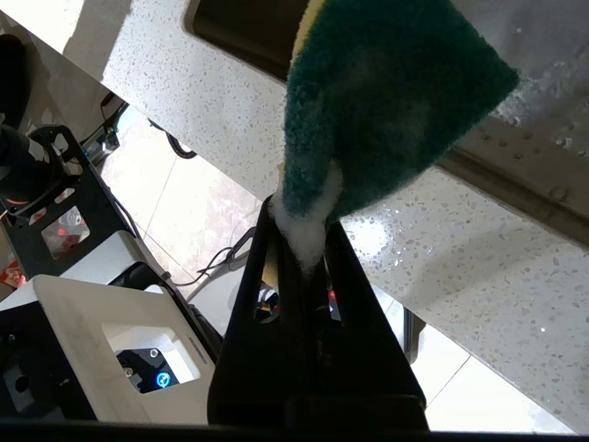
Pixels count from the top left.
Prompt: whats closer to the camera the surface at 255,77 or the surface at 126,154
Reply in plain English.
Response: The surface at 255,77 is closer to the camera.

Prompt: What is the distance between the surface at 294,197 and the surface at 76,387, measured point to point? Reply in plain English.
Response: About 206 millimetres.

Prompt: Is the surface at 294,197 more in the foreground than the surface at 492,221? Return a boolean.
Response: true

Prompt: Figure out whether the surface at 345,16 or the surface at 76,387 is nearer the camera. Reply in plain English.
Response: The surface at 345,16 is nearer.

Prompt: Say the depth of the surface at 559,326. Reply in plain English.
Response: Estimated at 266 millimetres.

